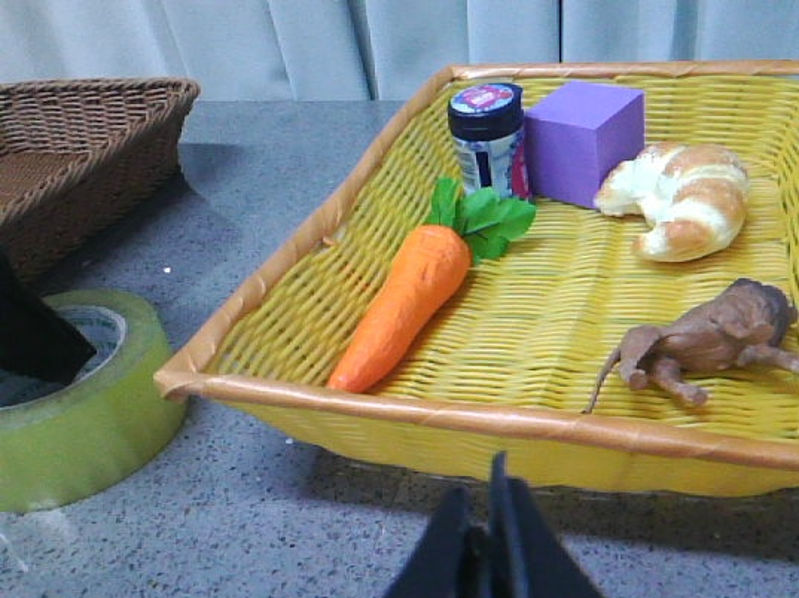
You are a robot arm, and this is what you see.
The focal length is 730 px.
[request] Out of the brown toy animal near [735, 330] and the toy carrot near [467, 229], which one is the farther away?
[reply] The toy carrot.
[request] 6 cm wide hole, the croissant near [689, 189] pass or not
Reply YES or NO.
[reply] NO.
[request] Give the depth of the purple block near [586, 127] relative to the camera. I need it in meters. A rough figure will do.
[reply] Roughly 0.46 m.
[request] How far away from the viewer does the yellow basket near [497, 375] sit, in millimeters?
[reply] Roughly 366 mm.
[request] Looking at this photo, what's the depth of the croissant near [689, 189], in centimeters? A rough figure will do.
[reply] Roughly 43 cm.
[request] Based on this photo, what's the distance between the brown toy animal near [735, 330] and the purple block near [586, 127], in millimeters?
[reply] Roughly 187 mm.
